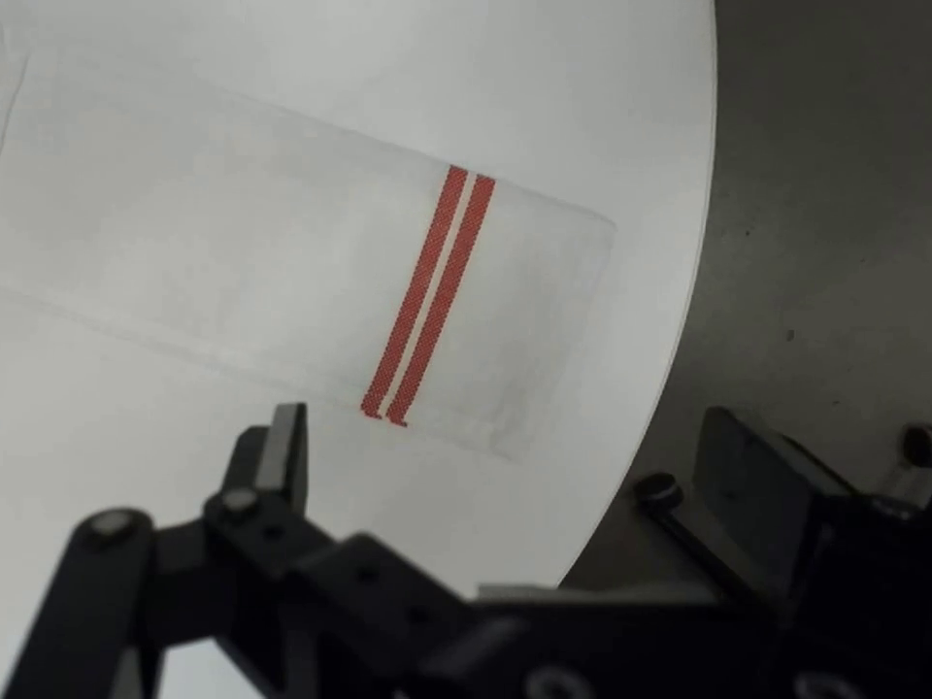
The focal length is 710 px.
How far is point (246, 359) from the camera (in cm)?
39.3
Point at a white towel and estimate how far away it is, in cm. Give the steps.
Position in the image: (310, 258)
Edge pixels: (0, 157), (575, 345)
Size in pixels = √((575 - 0)² + (345 - 157)²) = 605 px
Real size ≈ 32.4 cm
Depth = focal length × real size / size in pixels = 710 × 32.4 / 605 = 38.0 cm
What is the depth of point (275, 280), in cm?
38.3
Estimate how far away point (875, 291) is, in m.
1.123
